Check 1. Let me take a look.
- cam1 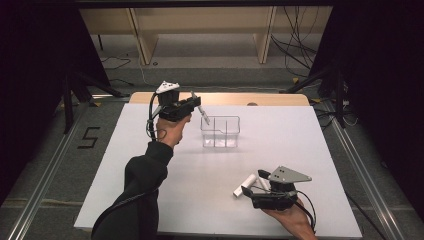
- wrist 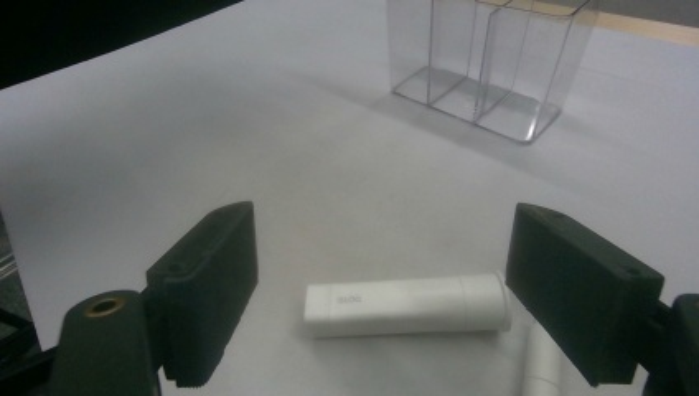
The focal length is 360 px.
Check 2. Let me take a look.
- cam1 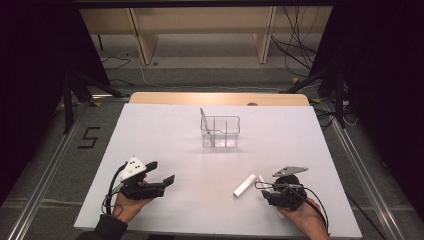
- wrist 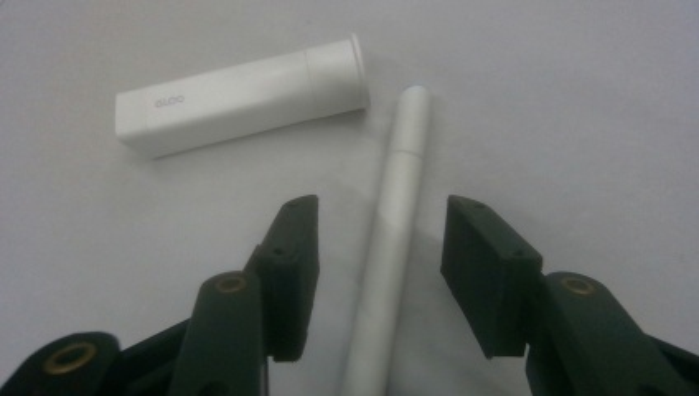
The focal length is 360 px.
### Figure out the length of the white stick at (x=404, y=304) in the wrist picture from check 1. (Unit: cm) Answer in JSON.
{"value_cm": 8.7}

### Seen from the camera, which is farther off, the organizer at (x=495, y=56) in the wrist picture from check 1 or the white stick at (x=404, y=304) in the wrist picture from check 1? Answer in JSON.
{"value": "organizer"}

